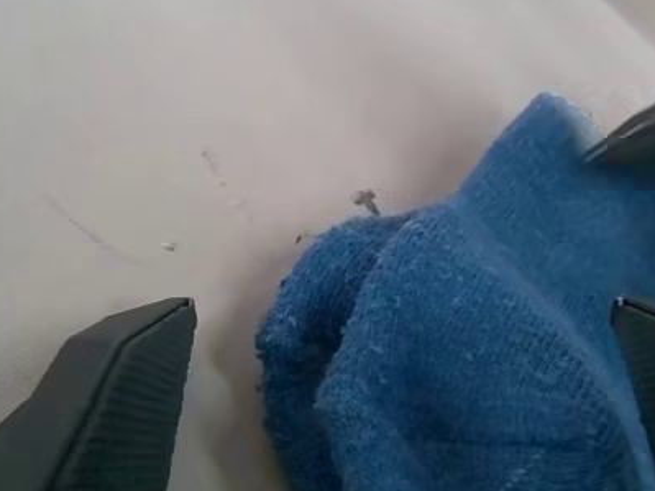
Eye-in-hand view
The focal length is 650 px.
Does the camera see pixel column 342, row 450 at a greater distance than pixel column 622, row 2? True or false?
false
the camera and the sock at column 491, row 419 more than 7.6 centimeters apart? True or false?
true
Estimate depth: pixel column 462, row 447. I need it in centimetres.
about 10.3 centimeters
